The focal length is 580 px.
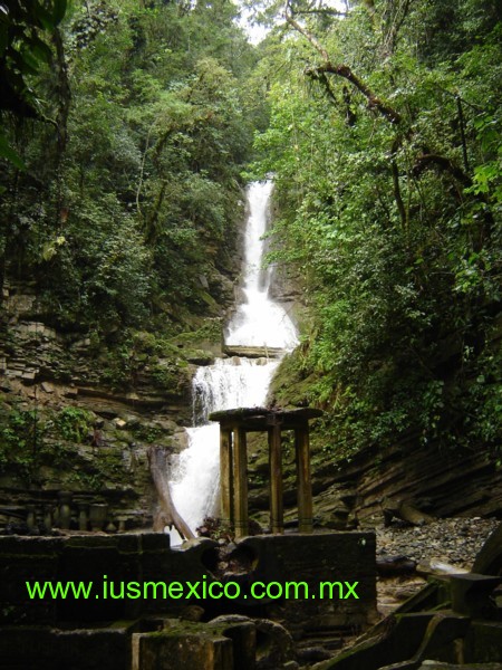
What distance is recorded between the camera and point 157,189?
20.5 metres

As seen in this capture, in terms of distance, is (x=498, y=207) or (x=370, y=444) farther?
(x=370, y=444)

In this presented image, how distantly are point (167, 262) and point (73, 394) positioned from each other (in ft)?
25.0

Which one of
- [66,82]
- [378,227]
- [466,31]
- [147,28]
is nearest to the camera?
[66,82]

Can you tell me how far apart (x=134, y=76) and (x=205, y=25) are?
6.69 m

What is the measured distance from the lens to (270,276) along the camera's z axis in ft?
84.3

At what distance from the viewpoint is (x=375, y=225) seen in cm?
1156

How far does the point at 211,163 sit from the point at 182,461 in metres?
14.4

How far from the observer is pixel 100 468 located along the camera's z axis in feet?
46.2

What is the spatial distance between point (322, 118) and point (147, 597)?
1437 cm

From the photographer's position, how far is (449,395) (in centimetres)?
1070

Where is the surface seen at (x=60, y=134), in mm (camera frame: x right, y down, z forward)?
(-2555, -2690, 7754)

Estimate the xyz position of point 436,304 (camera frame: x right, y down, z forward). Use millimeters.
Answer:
(3430, -566, 10656)

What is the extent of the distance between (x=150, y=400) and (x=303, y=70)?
964 centimetres

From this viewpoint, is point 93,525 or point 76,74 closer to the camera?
point 93,525

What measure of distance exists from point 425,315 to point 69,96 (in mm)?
6958

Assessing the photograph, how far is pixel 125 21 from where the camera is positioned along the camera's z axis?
20.1 metres

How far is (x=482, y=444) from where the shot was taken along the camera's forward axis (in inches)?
424

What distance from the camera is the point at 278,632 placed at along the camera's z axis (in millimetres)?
4305

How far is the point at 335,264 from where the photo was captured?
1280cm

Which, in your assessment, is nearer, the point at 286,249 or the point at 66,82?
the point at 66,82

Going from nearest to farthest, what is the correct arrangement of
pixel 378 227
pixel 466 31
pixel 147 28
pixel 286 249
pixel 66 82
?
pixel 66 82 < pixel 378 227 < pixel 466 31 < pixel 286 249 < pixel 147 28

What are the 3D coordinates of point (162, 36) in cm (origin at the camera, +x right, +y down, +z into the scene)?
(-388, -1304, 2522)
